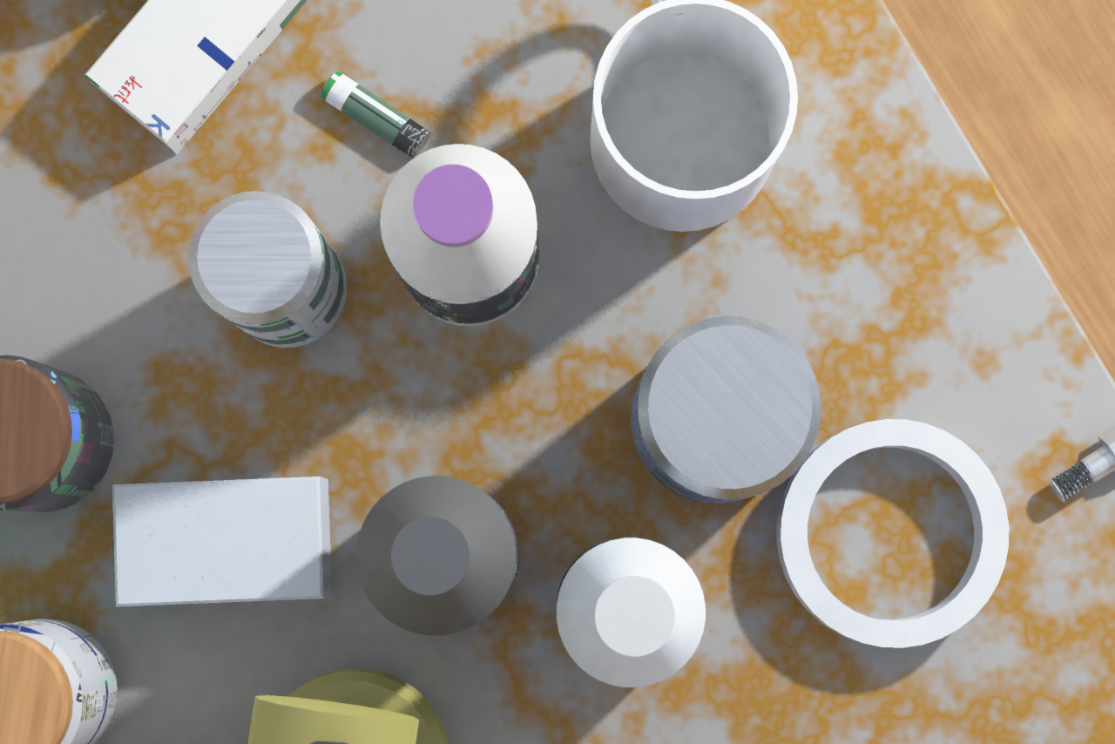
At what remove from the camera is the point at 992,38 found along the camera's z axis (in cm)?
194.6

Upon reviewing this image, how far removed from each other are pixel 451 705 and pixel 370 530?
5.59 inches

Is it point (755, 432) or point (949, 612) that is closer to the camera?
point (755, 432)

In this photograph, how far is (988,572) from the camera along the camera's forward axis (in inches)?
45.98

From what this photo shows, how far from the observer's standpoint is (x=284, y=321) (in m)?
1.083

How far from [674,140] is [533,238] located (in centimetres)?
15.2

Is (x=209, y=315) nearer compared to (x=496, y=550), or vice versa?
(x=496, y=550)

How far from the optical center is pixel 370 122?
46.93 inches

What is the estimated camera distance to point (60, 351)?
119.8 cm

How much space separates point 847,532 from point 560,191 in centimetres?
19.7

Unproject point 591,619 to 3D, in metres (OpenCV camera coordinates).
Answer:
(0.013, 0.095, 1.035)

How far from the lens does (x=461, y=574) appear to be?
1.035 m

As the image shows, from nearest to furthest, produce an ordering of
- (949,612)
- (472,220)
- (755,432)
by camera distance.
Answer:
(472,220)
(755,432)
(949,612)

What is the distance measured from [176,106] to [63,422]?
161mm

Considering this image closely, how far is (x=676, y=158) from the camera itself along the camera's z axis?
120.0 centimetres

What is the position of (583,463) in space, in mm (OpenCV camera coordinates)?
(11, 41, 1195)

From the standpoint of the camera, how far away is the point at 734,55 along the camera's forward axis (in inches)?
46.17
